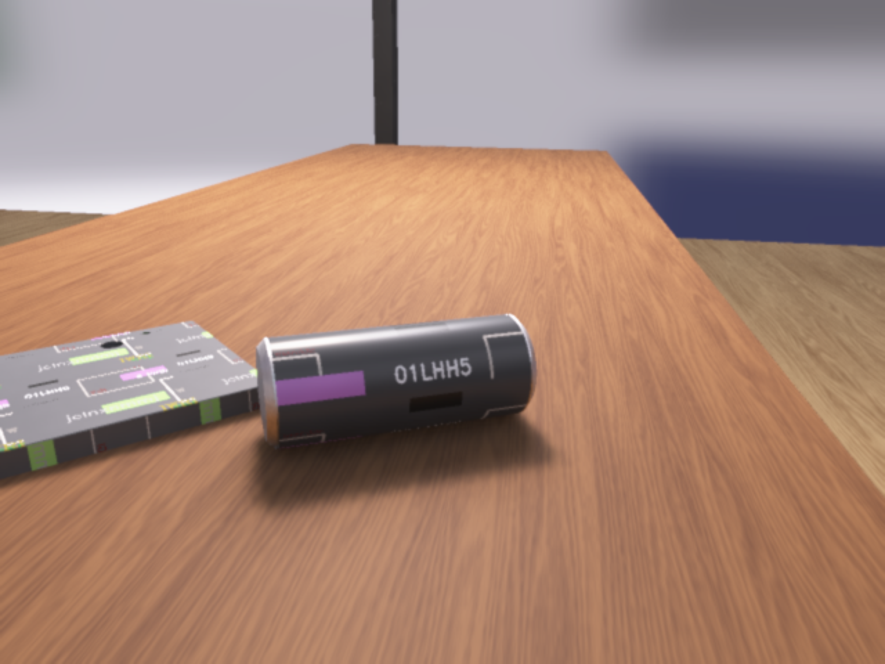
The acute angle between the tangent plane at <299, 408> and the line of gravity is 5 deg.
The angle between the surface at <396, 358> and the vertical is 43 deg.
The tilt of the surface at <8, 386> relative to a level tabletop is 0 deg.
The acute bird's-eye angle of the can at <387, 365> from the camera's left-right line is 19 deg.
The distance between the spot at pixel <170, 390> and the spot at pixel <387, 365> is 12 cm.
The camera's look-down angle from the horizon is 20 deg.
